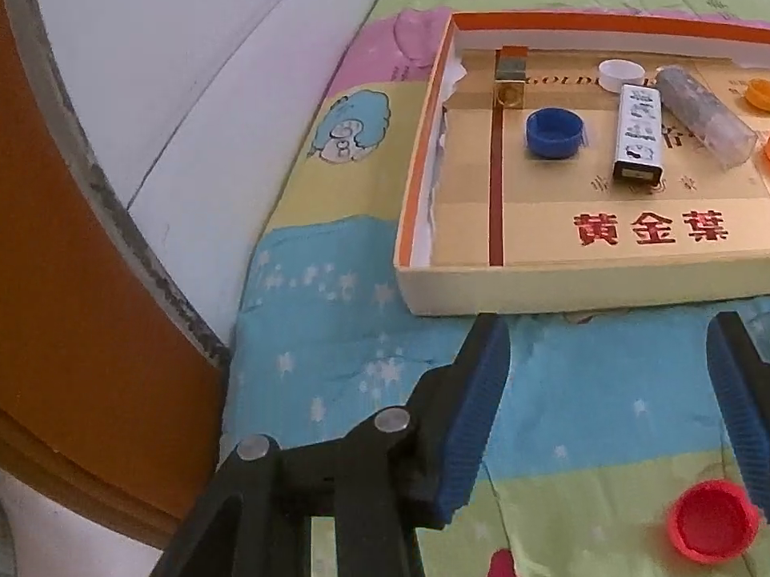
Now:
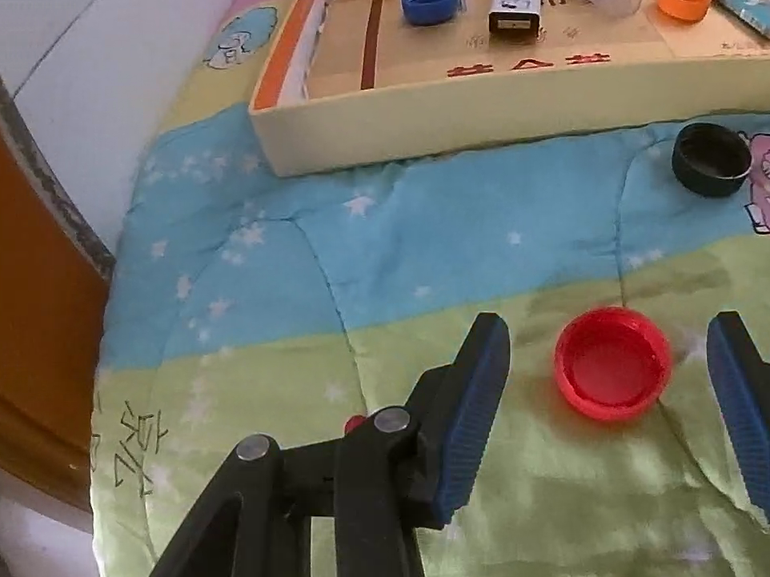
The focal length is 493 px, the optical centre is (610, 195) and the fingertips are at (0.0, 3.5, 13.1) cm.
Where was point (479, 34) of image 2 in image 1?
[602, 176]
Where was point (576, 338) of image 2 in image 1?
[688, 502]
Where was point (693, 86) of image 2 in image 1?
out of view
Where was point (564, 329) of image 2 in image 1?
[680, 494]
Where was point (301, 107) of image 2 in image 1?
[449, 272]
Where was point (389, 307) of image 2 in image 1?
[531, 463]
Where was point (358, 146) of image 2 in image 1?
[496, 302]
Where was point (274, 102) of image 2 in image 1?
[412, 251]
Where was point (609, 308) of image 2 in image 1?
[716, 479]
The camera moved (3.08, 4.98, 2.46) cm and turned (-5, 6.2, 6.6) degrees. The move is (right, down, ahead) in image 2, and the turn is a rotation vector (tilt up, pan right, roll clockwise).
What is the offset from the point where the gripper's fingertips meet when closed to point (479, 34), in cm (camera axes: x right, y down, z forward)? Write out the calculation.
In image 1: (602, 176)
Lens distortion: too large to triangulate
Depth ≈ 22.9 cm
Right of the camera ≈ -6.5 cm
Down from the camera ≈ -8.0 cm
From the fingertips = (right, down, depth) − fingertips = (-6.5, -8.0, 22.9) − (0.0, 3.5, 13.1) = (-6.5, -11.5, 9.8) cm
Between the fingers? no
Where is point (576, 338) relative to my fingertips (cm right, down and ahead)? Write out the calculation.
In image 1: (688, 502)
Lens distortion: too large to triangulate
Depth ≈ 12.8 cm
Right of the camera = (x − centre x) × depth / focal length = (576 − 610) × 12.8 / 493 = -0.9 cm
Down from the camera = (y − centre y) × depth / focal length = (338 − 195) × 12.8 / 493 = 3.7 cm
From the fingertips = (right, down, depth) − fingertips = (-0.9, 3.7, 12.8) − (0.0, 3.5, 13.1) = (-0.9, 0.2, -0.3) cm
Between the fingers? yes
